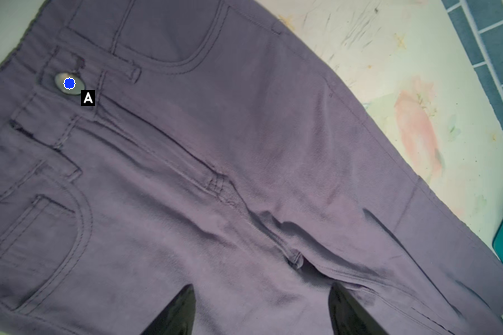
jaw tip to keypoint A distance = 0.218 metres.
